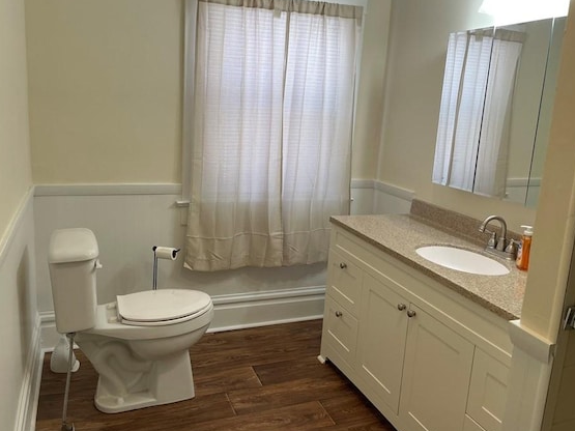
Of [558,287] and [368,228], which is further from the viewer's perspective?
[368,228]

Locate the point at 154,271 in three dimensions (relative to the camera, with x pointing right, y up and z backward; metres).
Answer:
(-0.71, -0.30, -2.67)

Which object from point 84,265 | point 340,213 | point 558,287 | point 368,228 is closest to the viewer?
point 558,287

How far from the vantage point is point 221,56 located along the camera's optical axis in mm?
2641

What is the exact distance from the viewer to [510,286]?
1.79 meters

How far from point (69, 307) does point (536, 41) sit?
220 cm

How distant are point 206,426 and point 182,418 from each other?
0.41 feet

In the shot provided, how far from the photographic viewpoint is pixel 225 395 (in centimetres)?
242

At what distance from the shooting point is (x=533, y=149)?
7.02 feet

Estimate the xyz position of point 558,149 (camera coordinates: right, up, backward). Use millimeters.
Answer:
(568, 138, -1070)

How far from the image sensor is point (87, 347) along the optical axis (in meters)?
2.19

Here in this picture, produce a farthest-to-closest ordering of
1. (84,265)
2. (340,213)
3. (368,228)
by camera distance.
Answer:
(340,213) > (368,228) > (84,265)

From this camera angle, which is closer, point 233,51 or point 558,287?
point 558,287

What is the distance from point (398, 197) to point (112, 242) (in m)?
1.68

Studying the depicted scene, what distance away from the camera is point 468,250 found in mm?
2301

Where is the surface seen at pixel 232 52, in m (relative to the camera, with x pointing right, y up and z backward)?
(-0.29, 0.87, -2.66)

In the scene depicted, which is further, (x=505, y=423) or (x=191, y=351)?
(x=191, y=351)

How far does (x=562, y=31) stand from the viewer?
200 cm

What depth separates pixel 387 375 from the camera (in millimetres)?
2195

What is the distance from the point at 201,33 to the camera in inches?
102

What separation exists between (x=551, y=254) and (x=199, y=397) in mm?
1800

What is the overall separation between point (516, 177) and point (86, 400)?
218cm

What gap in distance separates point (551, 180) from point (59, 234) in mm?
1905
